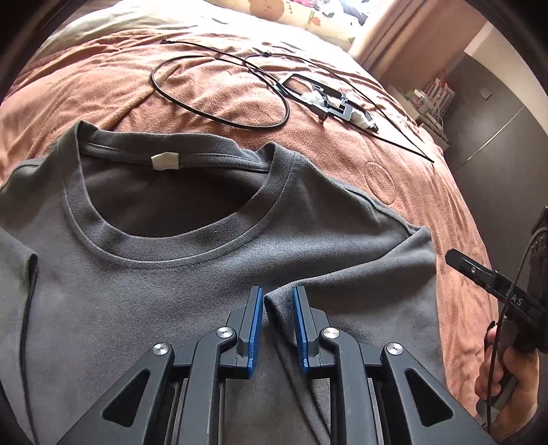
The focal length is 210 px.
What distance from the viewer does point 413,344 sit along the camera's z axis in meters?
0.144

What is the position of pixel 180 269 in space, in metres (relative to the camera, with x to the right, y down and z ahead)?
(-0.057, 0.019, 0.117)

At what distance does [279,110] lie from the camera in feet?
0.652

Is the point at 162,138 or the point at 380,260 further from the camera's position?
the point at 380,260

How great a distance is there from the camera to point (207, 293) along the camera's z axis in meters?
0.118

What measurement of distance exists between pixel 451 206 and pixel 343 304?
29.6cm

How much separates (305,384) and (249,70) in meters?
0.362

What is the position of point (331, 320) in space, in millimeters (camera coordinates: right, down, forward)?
(39, 58, 135)

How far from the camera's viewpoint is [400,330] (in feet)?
0.480

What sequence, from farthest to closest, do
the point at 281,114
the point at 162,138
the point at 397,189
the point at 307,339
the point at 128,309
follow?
1. the point at 397,189
2. the point at 281,114
3. the point at 162,138
4. the point at 128,309
5. the point at 307,339

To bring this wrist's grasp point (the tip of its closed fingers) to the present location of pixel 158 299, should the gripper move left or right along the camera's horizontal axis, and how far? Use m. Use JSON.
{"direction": "left", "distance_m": 0.068}

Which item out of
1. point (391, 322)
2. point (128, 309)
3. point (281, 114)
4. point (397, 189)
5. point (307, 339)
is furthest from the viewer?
point (397, 189)

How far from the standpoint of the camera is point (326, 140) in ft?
0.668

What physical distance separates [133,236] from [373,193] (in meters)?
0.223

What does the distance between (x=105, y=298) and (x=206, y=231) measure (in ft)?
0.260

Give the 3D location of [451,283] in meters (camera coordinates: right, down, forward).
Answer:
(0.247, 0.064, 0.215)

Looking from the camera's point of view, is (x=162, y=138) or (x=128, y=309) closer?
(x=128, y=309)

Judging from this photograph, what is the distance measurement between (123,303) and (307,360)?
10.4cm

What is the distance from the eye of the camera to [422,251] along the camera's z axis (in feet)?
0.591

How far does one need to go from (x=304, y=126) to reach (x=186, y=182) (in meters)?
0.138

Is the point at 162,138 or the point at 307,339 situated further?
the point at 162,138

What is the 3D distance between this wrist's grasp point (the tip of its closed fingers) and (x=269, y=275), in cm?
1.2

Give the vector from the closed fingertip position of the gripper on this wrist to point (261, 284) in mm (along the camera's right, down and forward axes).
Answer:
(-9, -5, 2)

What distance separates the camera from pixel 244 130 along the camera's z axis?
17.3cm

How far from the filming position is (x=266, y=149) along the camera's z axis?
0.554 ft

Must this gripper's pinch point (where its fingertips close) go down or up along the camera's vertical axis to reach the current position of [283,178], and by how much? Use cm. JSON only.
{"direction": "up", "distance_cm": 7.8}

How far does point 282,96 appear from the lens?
0.214 metres
